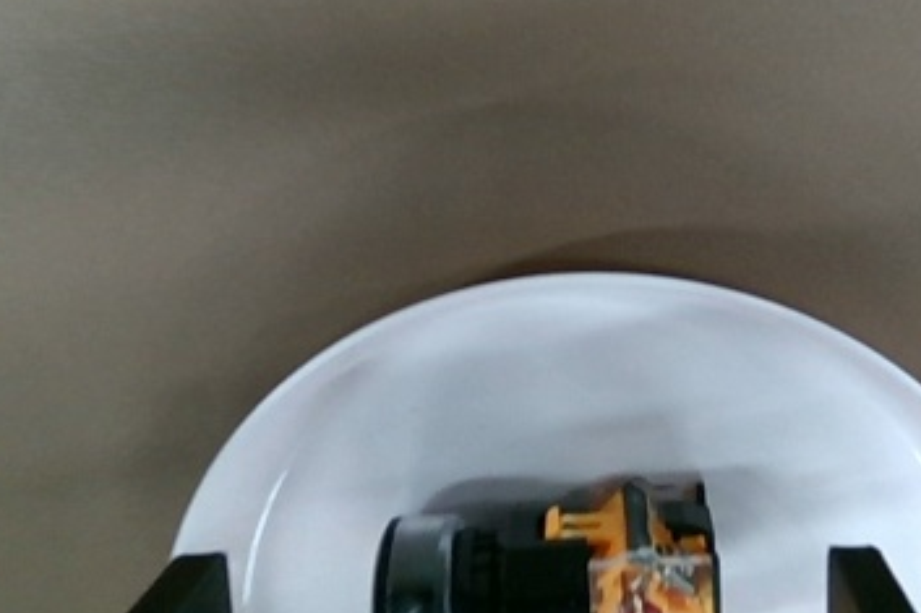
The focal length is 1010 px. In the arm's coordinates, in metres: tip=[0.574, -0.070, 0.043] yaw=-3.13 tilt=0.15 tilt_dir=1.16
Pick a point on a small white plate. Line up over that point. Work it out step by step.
Small white plate: pixel (557, 379)
Spot straight below the gripper: (555, 428)
Gap right in the picture ≈ 0.000 m
Gap up in the picture ≈ 0.012 m
Picture right, in the arm's axes = (cos(yaw), sin(yaw)) = (cos(-3.13), sin(-3.13)) = (-1.000, -0.012)
Picture up, in the arm's axes = (-sin(yaw), cos(yaw)) = (0.012, -1.000)
Move = gap right × picture right + gap up × picture up = 0.000 × (-1.000, -0.012) + 0.012 × (0.012, -1.000) = (0.000, -0.012) m
Goal = tip + move = (0.574, -0.070) + (0.000, -0.012) = (0.574, -0.082) m
Length of the move = √(0.000² + (-0.012)²) = 0.012 m
Lined up before the move (within 0.02 m)? 0.012 < 0.02, so yes
